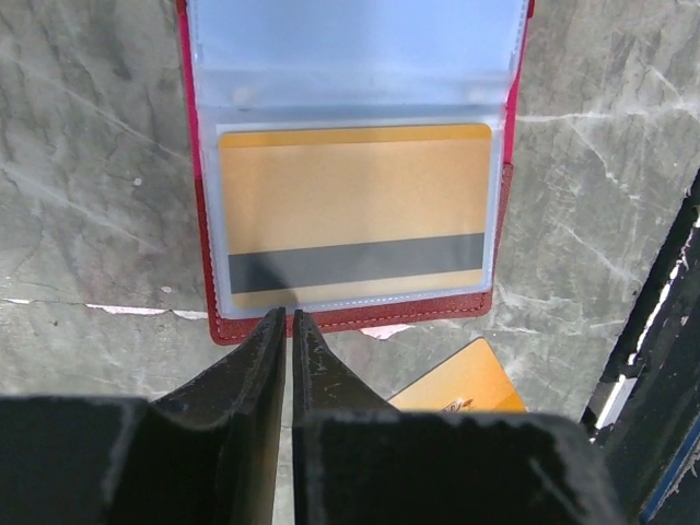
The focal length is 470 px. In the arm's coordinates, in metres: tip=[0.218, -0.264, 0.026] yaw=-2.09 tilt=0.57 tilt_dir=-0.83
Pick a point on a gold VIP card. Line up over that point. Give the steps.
Gold VIP card: at (357, 201)
Going straight down, the gripper lands at: (282, 297)
Error right in the picture ≈ 0.022 m
Error up in the picture ≈ 0.036 m
Picture right, in the arm's axes = (cos(yaw), sin(yaw)) = (cos(-2.09), sin(-2.09)) = (-0.496, -0.868)
Picture up, in the arm's axes = (-sin(yaw), cos(yaw)) = (0.868, -0.496)
Move = error right · picture right + error up · picture up = 0.022 · (-0.496, -0.868) + 0.036 · (0.868, -0.496) = (0.020, -0.037) m
New position = tip + move = (0.218, -0.264) + (0.020, -0.037) = (0.238, -0.301) m
Length of the move = √(0.020² + (-0.037)²) = 0.042 m
Already lined up (within 0.02 m)? 0.042 ≥ 0.02, so no
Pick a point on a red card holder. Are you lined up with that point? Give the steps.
Red card holder: at (469, 305)
Going straight down, the gripper lands at: (282, 297)
Error right in the picture ≈ 0.069 m
Error up in the picture ≈ -0.006 m
Picture right, in the arm's axes = (cos(yaw), sin(yaw)) = (cos(-2.09), sin(-2.09)) = (-0.496, -0.868)
Picture up, in the arm's axes = (-sin(yaw), cos(yaw)) = (0.868, -0.496)
Move = error right · picture right + error up · picture up = 0.069 · (-0.496, -0.868) + (-0.006) · (0.868, -0.496) = (-0.039, -0.057) m
New position = tip + move = (0.218, -0.264) + (-0.039, -0.057) = (0.179, -0.321) m
Length of the move = √((-0.039)² + (-0.057)²) = 0.069 m
Lined up (within 0.02 m)? 0.069 ≥ 0.02, so no
